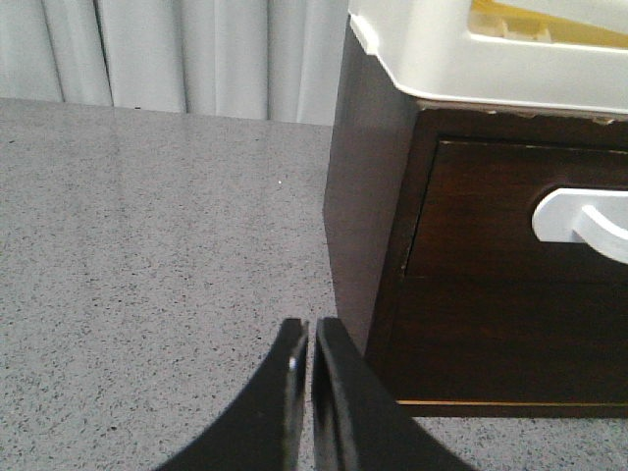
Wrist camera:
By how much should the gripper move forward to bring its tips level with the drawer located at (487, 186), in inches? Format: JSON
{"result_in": 4.8}
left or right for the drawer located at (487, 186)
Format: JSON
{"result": "right"}
